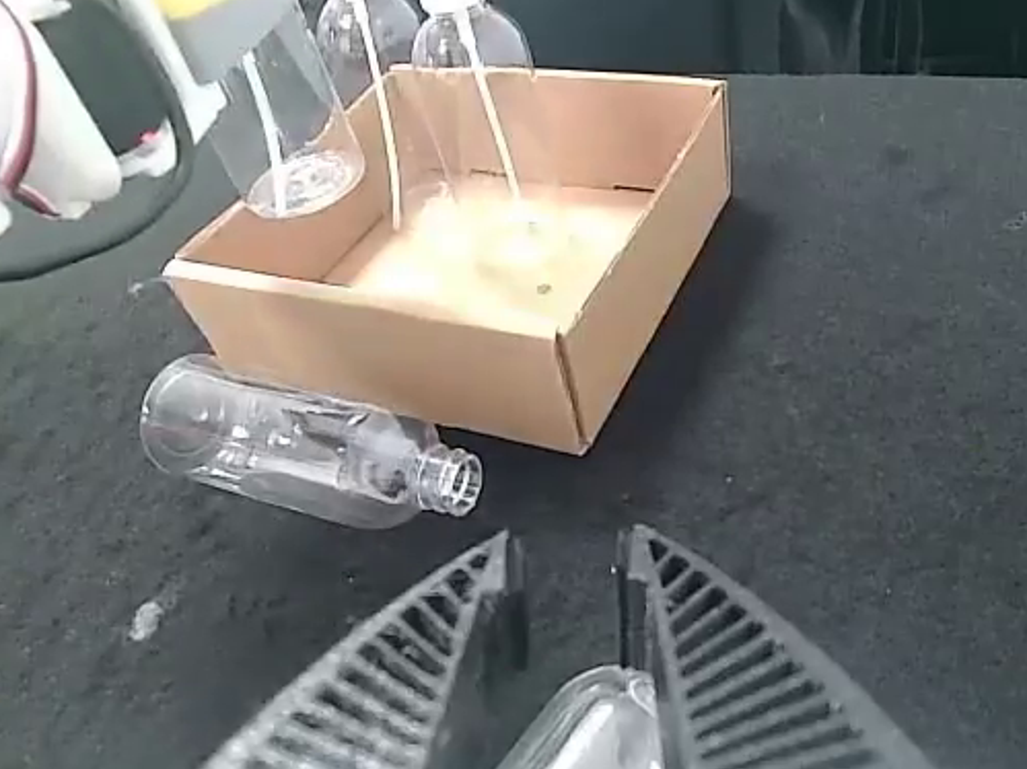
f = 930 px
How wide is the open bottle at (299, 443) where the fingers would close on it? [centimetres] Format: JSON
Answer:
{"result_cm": 3.6}
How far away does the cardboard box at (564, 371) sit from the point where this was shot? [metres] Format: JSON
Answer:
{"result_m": 0.258}
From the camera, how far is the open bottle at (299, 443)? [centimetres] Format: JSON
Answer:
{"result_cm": 26.8}
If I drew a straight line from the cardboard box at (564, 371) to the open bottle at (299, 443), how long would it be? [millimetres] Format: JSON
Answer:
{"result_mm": 80}
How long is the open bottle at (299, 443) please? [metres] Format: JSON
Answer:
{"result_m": 0.108}
